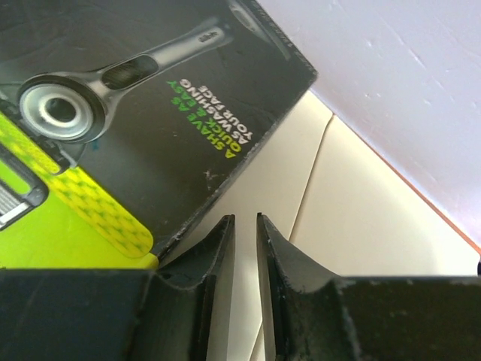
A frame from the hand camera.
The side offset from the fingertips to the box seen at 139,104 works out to 3.3 cm to the left.
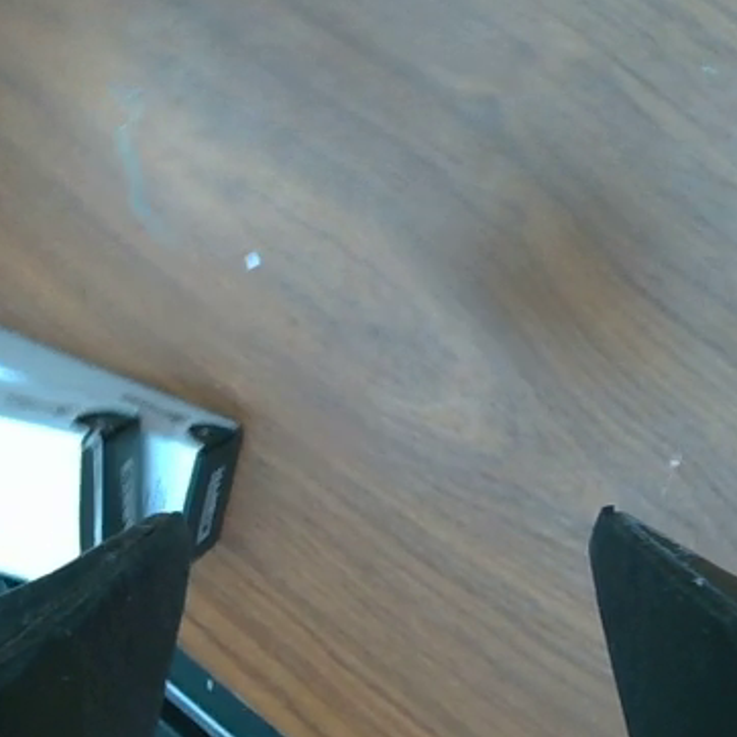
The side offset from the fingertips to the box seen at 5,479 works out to 12.6 cm to the left.
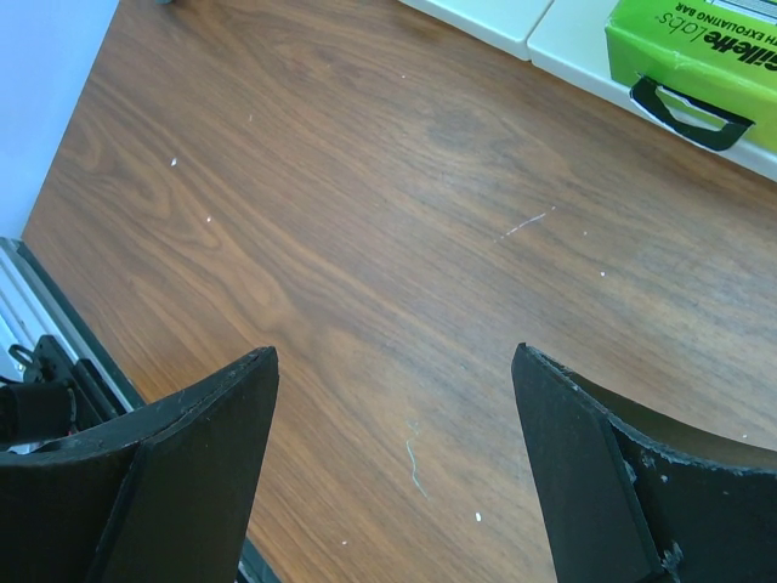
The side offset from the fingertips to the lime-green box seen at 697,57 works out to 13.1 cm to the right.
